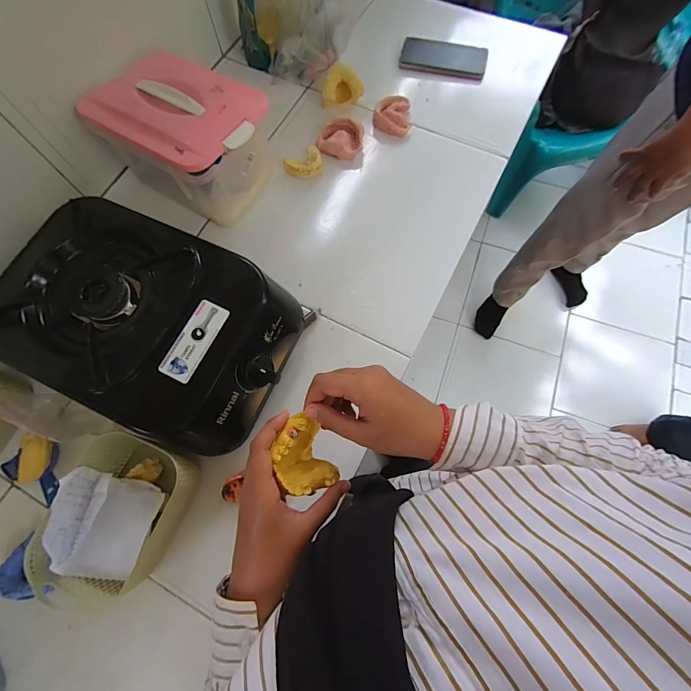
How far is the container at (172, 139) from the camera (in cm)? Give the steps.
Endpoints: (84, 94), (257, 194)
Actual span ≈ 30.6 cm
Apparent span = √((257 − 84)² + (194 − 94)²) = 200 px
Focal length ≈ 360 px
Distance from the camera = focal length × actual span / apparent span = 360 × 30.6 / 200 = 55.1 cm
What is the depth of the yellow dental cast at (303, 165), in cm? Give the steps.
Endpoints: (285, 171), (321, 154)
Actual span ≈ 6.7 cm
Apparent span = √((321 − 285)² + (171 − 154)²) = 40 px
Distance from the camera = focal length × actual span / apparent span = 360 × 6.7 / 40 = 60.3 cm
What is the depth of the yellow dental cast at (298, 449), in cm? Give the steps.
Endpoints: (290, 416), (321, 489)
Actual span ≈ 7.2 cm
Apparent span = √((321 − 290)² + (489 − 416)²) = 79 px
Distance from the camera = focal length × actual span / apparent span = 360 × 7.2 / 79 = 32.8 cm
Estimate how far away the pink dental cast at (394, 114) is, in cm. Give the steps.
Endpoints: (397, 95), (397, 137)
Actual span ≈ 7.5 cm
Apparent span = 137 − 95 = 42 px
Distance from the camera = focal length × actual span / apparent span = 360 × 7.5 / 42 = 64.3 cm
